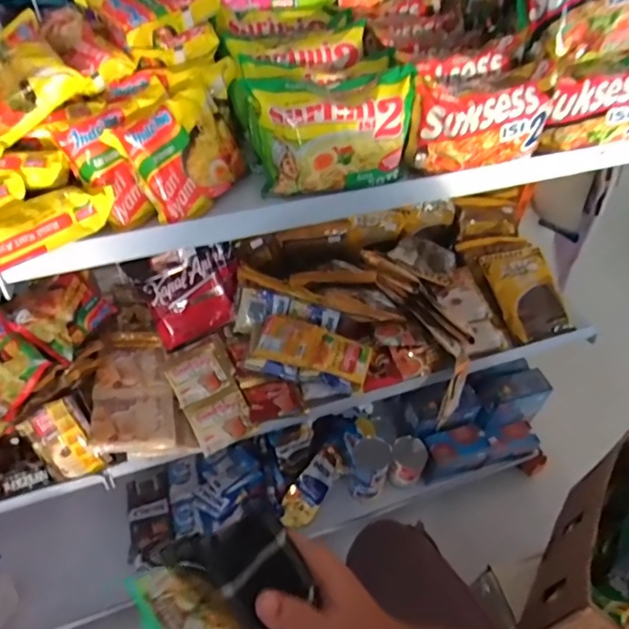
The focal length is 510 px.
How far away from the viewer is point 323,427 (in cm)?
109.7

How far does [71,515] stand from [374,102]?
93.2 cm

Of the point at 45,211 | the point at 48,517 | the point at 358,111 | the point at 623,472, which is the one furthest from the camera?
the point at 48,517

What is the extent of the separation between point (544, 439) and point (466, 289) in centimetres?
49.5

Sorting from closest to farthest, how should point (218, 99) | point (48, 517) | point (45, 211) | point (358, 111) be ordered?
1. point (45, 211)
2. point (358, 111)
3. point (218, 99)
4. point (48, 517)

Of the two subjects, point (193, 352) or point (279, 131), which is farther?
point (193, 352)

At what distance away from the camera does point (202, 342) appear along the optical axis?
0.817 meters

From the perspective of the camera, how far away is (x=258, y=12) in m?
0.623

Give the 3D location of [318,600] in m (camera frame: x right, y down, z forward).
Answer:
(0.003, 0.191, 0.348)

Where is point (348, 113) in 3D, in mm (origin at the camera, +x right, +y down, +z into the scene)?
(32, -188, 464)

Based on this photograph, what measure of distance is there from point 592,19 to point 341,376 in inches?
20.82

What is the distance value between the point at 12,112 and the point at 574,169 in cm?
59.0

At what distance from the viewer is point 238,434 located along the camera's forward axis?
0.725 metres

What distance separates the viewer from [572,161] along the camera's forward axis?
0.580 meters

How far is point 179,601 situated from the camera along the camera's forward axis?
0.322 metres

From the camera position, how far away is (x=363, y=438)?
1.026m

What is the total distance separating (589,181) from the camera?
2.834 feet

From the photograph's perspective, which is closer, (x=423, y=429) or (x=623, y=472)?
(x=623, y=472)

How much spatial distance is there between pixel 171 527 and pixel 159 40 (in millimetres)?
893

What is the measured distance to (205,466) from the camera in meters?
1.078

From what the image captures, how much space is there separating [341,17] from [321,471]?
84.2 centimetres

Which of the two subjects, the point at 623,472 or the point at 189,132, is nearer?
the point at 189,132

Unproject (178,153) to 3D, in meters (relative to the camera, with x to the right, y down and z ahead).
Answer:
(-0.127, -0.150, 0.461)
